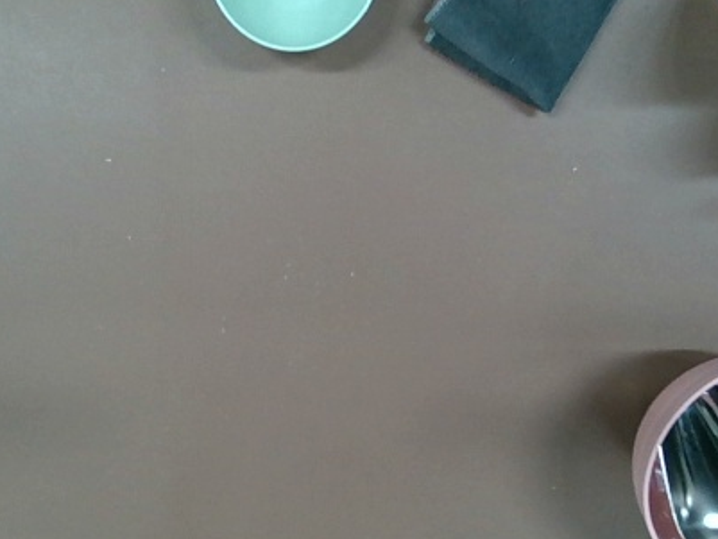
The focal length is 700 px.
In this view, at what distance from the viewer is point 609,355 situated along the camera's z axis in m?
0.58

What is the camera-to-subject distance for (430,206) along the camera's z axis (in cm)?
56.2

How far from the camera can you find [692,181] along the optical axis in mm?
564

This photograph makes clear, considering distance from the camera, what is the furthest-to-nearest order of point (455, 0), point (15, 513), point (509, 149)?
1. point (15, 513)
2. point (509, 149)
3. point (455, 0)

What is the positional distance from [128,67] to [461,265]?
0.30 meters

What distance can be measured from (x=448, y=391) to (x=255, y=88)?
11.50 inches

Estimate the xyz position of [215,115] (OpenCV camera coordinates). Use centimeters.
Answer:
(-11.2, -12.0, 54.5)

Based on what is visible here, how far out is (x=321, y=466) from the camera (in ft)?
1.95

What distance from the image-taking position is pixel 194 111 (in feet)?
1.79

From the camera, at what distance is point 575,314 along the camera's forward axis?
0.58m

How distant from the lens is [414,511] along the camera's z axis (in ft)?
1.98

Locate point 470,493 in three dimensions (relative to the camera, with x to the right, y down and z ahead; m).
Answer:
(0.097, 0.197, 0.601)

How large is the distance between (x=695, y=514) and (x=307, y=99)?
0.45m

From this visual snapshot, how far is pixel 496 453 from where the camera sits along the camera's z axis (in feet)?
1.96

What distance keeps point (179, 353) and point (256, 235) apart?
120 millimetres

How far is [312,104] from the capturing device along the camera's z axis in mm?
547

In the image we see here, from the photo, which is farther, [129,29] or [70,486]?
[70,486]

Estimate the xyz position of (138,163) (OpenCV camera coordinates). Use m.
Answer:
(-0.175, -0.084, 0.549)

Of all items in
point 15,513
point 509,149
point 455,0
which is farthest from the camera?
point 15,513

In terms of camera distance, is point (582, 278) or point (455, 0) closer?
point (455, 0)

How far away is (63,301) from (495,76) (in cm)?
38.8
